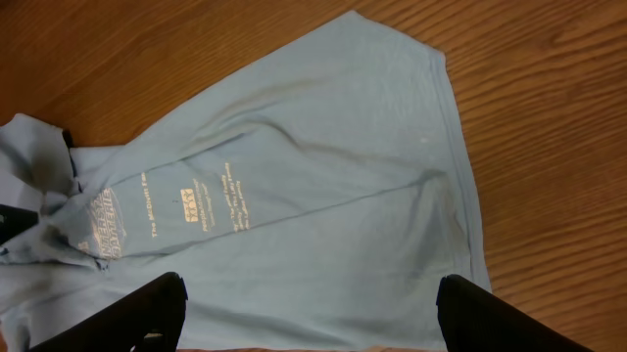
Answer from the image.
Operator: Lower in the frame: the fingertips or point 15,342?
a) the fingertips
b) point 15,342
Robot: b) point 15,342
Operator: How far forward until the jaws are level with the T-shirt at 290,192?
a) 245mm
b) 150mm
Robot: a) 245mm
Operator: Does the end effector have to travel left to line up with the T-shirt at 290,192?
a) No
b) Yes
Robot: b) Yes
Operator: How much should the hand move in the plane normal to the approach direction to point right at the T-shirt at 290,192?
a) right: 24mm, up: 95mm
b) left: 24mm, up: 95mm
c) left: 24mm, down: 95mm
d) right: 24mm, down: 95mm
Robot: c) left: 24mm, down: 95mm
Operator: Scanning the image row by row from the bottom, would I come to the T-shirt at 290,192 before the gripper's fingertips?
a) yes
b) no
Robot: b) no
